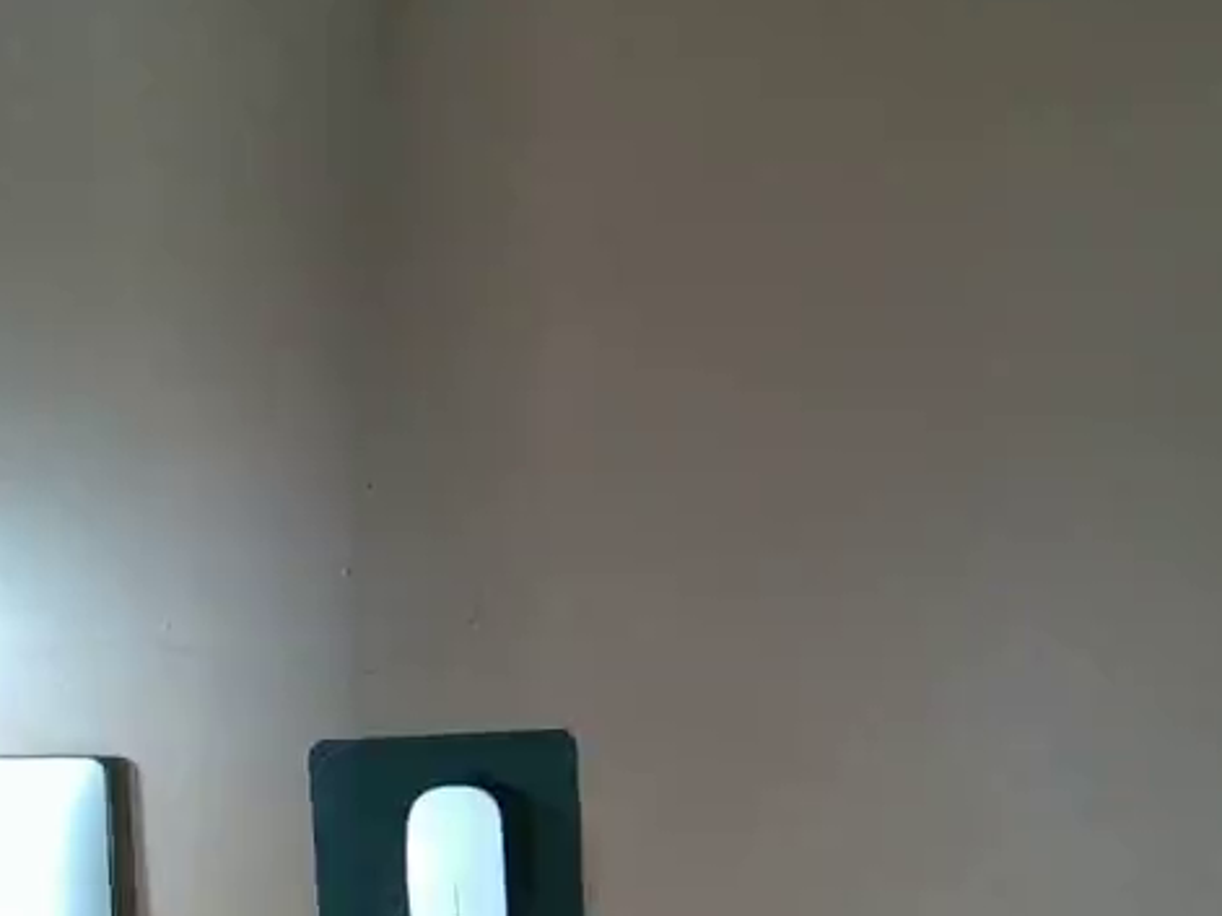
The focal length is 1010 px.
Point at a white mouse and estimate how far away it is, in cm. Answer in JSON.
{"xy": [457, 839], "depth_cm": 58.1}
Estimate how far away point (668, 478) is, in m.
0.606
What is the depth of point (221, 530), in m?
0.605
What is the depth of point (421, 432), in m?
0.603
